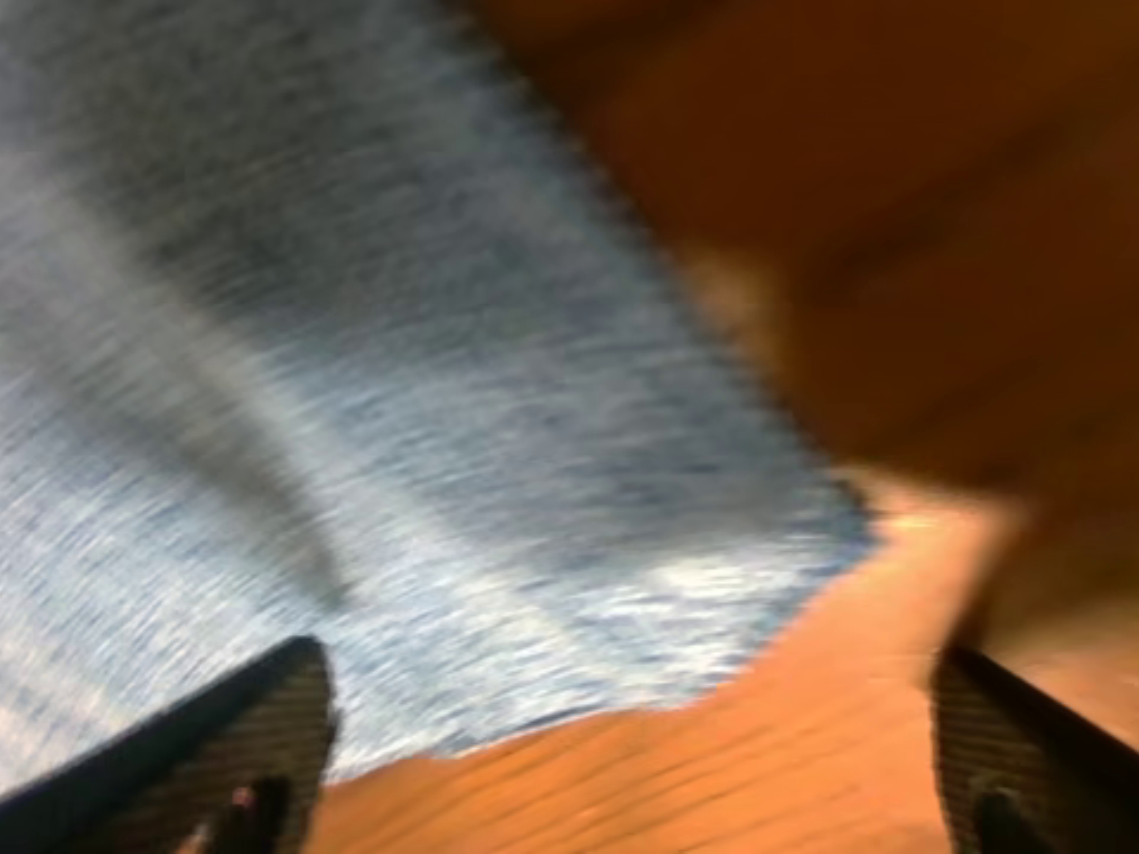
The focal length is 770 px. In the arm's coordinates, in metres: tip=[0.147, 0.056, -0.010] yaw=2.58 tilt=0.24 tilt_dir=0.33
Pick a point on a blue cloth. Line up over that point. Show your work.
Blue cloth: at (312, 390)
Going straight down, the gripper lands at: (639, 664)
Gap right in the image ≈ -0.037 m
Gap up in the image ≈ 0.038 m
Image right, in the arm's axes = (cos(yaw), sin(yaw)) = (cos(2.58), sin(2.58)) = (-0.846, 0.533)
Image up, in the arm's axes = (-sin(yaw), cos(yaw)) = (-0.533, -0.846)
Move = gap right × image right + gap up × image up = -0.037 × (-0.846, 0.533) + 0.038 × (-0.533, -0.846) = (0.011, -0.052) m
Target = tip + move = (0.147, 0.056) + (0.011, -0.052) = (0.158, 0.004) m
Length of the move = √(0.011² + (-0.052)²) = 0.053 m
Already lined up (within 0.02 m)? 0.053 ≥ 0.02, so no
